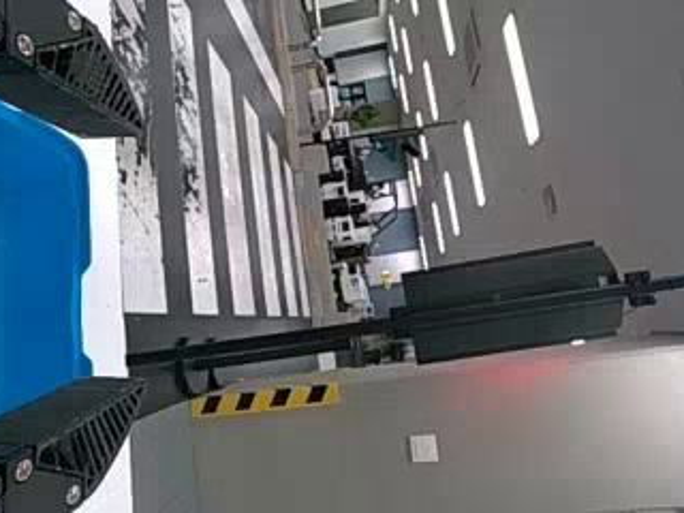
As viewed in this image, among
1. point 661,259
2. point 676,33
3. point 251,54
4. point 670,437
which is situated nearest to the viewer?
point 670,437

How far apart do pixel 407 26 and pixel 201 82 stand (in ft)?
17.788

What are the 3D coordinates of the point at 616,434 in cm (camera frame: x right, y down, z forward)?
(124.6, 81.5, 219.2)

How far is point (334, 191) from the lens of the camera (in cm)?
831.5

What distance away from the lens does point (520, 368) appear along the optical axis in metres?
2.277

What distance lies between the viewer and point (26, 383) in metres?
0.372

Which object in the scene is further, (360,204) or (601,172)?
(360,204)

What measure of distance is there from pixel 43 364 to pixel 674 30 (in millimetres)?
3107

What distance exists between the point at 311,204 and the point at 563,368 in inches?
229.01

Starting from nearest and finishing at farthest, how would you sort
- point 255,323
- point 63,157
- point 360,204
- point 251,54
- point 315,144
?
point 63,157, point 255,323, point 251,54, point 315,144, point 360,204

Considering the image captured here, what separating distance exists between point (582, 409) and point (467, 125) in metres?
5.287

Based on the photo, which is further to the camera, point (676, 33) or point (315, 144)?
point (315, 144)

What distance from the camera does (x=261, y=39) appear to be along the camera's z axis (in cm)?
619.0

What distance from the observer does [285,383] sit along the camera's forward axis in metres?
2.530

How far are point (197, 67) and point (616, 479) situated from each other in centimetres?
355.3

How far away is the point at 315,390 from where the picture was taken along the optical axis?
237.1cm

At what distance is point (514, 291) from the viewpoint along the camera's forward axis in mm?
1656

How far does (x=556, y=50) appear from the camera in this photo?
375.4 cm

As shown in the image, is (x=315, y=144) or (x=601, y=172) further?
(x=315, y=144)

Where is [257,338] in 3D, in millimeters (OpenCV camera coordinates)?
(-308, 298, 1667)

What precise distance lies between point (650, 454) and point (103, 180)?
251.4cm

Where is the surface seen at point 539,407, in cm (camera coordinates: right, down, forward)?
(92.5, 71.0, 224.4)

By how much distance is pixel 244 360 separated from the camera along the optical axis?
2456 mm
